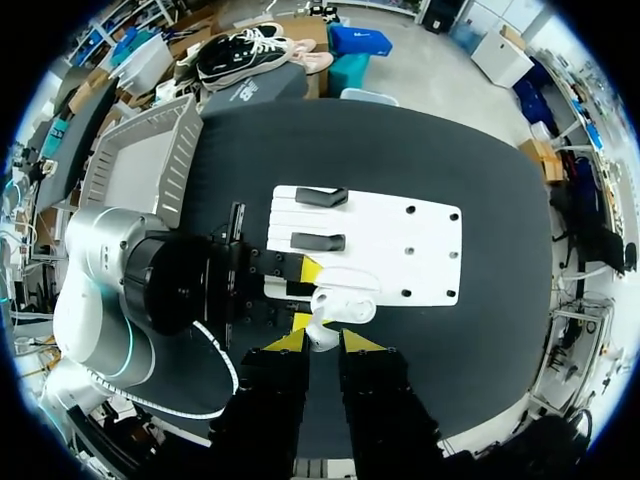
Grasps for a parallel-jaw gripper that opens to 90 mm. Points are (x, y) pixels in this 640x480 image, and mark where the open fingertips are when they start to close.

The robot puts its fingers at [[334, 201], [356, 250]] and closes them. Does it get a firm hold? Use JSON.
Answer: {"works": false, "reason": "finger_hits_object"}

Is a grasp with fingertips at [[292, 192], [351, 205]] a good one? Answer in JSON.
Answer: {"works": true}

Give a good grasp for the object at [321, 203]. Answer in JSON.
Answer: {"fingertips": [[320, 215], [323, 186]]}

